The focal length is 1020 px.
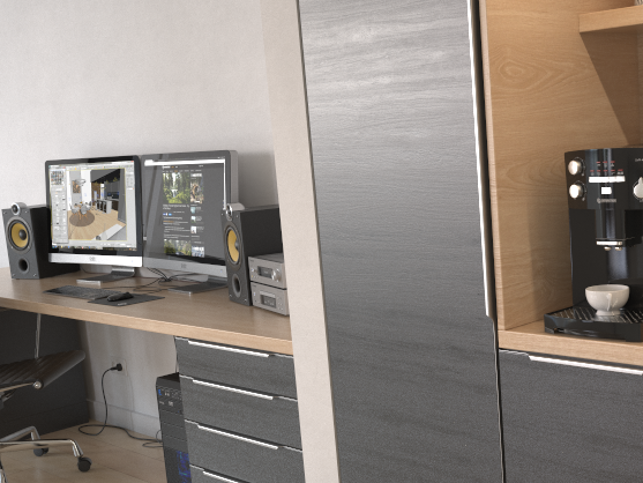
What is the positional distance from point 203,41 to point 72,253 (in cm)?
125

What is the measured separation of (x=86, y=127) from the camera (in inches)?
191

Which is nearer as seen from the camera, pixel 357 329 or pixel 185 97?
pixel 357 329

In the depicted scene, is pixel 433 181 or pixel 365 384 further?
pixel 365 384

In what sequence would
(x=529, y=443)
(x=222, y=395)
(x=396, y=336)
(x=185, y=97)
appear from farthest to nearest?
(x=185, y=97)
(x=222, y=395)
(x=396, y=336)
(x=529, y=443)

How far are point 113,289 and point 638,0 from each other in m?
2.61

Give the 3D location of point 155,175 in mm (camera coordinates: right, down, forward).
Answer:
(-663, -264, 4245)

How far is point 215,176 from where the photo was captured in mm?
3852

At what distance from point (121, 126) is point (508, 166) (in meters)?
2.68

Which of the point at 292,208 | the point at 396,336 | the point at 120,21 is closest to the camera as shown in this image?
the point at 396,336

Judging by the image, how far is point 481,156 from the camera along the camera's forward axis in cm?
227

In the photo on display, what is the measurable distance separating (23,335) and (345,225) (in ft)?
8.94

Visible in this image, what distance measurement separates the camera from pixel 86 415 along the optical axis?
513cm

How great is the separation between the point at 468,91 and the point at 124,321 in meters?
1.78

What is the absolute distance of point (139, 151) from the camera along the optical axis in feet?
14.9

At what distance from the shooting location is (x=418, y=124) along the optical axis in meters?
2.42

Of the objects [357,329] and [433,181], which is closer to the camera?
[433,181]

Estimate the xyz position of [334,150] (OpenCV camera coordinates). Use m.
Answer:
(0.03, -0.23, 2.66)

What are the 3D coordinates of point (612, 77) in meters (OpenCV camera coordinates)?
(0.73, -0.41, 2.54)

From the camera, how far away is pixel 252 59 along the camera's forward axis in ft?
12.6

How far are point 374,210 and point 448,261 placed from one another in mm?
269

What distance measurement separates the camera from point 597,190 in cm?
218

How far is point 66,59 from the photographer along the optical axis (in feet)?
16.1
